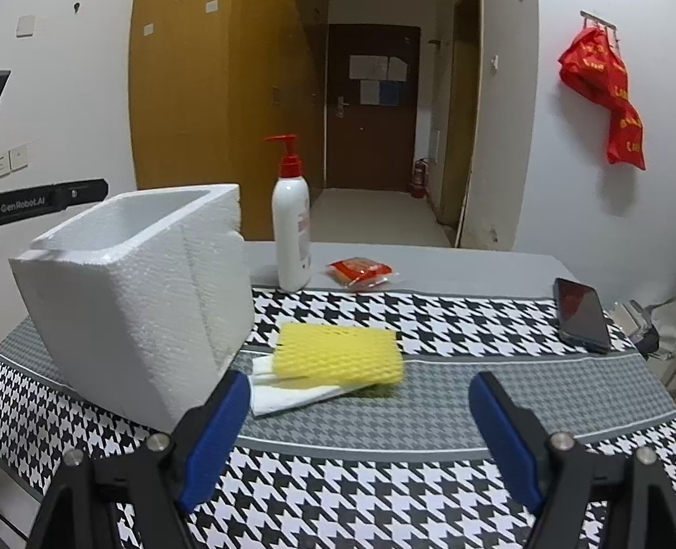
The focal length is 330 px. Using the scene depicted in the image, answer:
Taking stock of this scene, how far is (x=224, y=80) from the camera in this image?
117.8 cm

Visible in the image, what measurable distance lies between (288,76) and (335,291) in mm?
2143

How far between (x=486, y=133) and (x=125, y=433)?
193.0 cm

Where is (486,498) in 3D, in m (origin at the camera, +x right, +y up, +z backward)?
(0.103, -0.159, -0.177)

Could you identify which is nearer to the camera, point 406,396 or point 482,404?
point 482,404

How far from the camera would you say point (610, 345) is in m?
0.290

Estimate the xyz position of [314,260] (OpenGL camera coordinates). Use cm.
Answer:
(-3.6, 2.2, -50.9)

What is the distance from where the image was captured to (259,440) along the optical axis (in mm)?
232

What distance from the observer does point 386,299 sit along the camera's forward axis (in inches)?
16.14

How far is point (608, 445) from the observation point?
18.8cm

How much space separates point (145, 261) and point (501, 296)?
0.419m

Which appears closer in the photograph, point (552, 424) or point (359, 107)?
point (552, 424)

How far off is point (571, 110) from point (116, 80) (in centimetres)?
200.4

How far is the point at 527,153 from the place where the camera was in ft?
3.623

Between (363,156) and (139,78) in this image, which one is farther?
(363,156)

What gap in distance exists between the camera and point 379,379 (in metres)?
0.264

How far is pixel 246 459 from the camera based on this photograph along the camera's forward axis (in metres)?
0.215
